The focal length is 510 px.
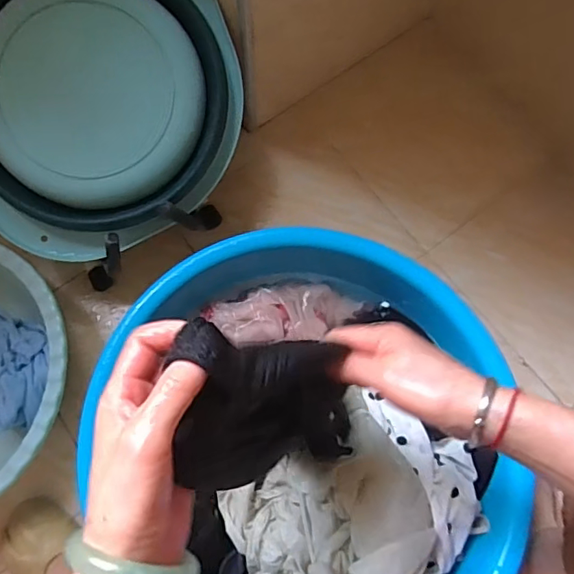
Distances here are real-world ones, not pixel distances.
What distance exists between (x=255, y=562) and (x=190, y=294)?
326 mm

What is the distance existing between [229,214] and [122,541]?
629 mm

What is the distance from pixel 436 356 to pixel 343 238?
1.049ft

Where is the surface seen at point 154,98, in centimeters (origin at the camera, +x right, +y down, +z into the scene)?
(-16.3, -23.2, 60.7)

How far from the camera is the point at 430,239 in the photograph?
82.3cm

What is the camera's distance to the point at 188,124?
0.623m

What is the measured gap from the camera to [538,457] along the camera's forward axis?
32.4 centimetres

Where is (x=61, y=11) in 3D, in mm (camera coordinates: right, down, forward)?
(-272, -333, 581)

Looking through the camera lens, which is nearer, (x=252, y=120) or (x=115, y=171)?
(x=115, y=171)

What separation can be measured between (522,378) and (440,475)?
0.277 m

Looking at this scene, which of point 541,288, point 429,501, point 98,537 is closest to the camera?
point 98,537

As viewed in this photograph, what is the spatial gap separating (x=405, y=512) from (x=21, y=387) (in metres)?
0.500

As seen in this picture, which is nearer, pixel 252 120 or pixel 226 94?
pixel 226 94

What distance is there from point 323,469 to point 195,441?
1.064 ft

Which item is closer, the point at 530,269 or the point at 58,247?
the point at 58,247

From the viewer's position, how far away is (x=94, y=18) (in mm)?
585

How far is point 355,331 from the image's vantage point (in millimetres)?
398

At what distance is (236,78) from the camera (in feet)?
2.137

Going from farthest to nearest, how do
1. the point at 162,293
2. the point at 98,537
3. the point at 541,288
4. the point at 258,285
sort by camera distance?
the point at 541,288
the point at 258,285
the point at 162,293
the point at 98,537

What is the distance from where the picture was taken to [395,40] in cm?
95.1

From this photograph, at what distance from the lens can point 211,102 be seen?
2.092ft

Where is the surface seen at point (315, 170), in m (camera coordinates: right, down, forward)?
(0.048, -0.199, 0.862)

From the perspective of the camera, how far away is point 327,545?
52.7 centimetres
